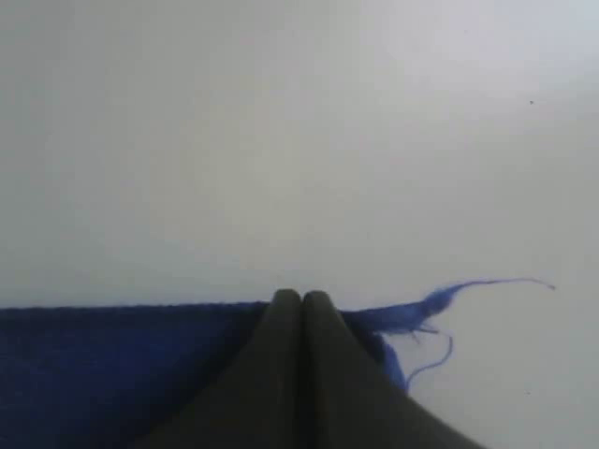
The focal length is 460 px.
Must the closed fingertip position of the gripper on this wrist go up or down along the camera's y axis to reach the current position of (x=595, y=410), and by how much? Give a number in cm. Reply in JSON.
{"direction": "down", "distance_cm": 3.5}

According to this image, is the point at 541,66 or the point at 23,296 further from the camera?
the point at 541,66

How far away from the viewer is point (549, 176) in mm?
159

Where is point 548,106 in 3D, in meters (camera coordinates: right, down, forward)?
(0.087, -0.034, 0.162)

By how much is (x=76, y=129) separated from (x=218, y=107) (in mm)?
36

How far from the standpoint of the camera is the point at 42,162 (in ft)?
0.365

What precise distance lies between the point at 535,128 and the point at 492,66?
0.026 m

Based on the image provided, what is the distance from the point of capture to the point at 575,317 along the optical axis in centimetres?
15.6

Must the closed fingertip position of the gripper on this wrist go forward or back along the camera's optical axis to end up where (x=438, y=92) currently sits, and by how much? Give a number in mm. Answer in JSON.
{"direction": "forward", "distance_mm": 29}

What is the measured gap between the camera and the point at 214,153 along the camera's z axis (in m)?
0.124

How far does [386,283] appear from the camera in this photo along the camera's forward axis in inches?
5.35

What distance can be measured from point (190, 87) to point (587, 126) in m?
0.139

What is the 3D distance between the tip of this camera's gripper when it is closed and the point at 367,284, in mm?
25

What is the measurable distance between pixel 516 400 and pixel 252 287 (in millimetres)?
92

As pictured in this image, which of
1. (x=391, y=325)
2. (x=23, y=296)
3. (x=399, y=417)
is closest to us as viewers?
(x=399, y=417)

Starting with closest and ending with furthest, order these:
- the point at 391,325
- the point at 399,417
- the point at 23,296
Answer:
the point at 399,417
the point at 23,296
the point at 391,325

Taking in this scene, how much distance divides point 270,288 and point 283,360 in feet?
0.141

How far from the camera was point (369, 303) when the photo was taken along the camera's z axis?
0.134 m

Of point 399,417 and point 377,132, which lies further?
point 377,132

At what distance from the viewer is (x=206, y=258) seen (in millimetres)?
121

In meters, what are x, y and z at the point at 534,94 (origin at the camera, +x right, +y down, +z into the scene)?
(0.082, -0.038, 0.161)

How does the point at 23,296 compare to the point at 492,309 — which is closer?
the point at 23,296

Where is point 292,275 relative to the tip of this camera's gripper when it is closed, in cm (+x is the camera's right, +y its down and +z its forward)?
(-0.3, -1.4, 0.7)

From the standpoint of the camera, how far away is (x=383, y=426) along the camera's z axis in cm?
6.3

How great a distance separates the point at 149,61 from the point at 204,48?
15 mm

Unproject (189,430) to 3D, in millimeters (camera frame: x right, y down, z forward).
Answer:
(-14, 30, 61)

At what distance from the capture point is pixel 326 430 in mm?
62
